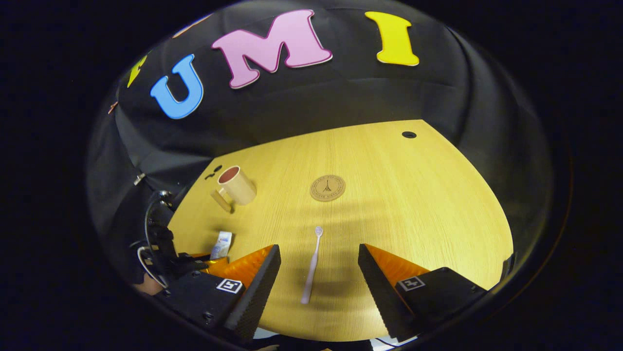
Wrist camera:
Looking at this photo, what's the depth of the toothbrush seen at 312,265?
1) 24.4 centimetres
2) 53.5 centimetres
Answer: 1)
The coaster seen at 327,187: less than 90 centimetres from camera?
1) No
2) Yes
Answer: 2)
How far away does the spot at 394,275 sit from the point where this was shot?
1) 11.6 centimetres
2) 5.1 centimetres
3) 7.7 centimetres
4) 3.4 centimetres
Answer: 3)
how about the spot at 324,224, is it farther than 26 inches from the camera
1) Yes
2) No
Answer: 2)
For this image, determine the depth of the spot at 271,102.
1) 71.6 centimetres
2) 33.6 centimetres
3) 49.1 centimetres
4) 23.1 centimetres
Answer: 3)
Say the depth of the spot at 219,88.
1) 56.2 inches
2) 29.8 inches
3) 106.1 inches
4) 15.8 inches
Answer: 4)
